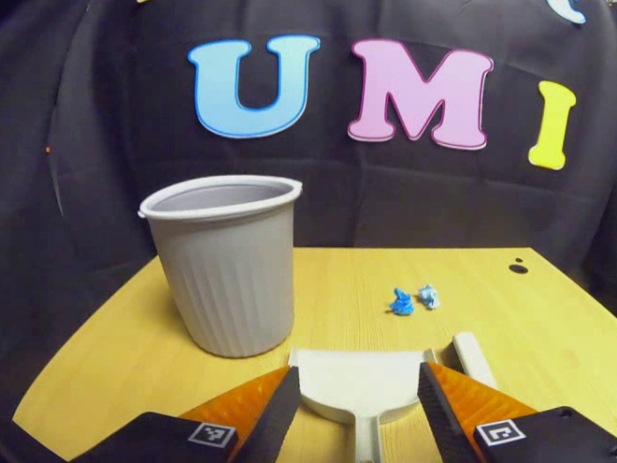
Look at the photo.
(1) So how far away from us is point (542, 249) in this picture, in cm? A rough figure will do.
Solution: 58
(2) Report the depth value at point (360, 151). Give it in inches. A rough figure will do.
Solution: 21
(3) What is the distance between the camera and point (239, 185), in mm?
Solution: 390
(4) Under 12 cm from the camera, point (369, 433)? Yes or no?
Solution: No.
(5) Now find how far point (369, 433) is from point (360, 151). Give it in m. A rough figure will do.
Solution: 0.51
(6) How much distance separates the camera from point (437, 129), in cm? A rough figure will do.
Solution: 51
